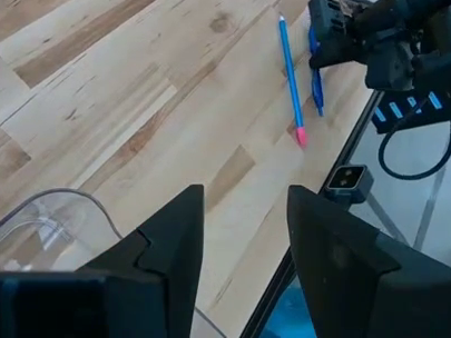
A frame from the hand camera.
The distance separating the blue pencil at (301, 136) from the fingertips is three hundred eighty-three millimetres.
